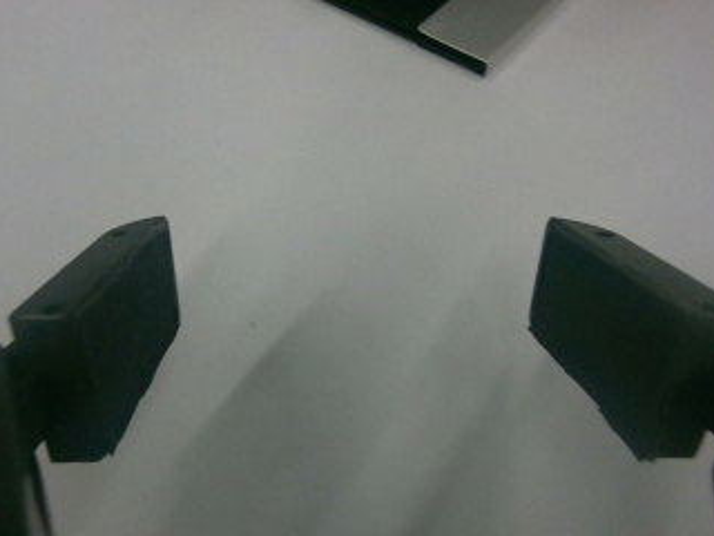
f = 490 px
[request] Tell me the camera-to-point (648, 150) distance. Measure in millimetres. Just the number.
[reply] 145
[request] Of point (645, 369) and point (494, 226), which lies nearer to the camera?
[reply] point (645, 369)
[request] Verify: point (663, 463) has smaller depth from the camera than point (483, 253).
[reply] Yes
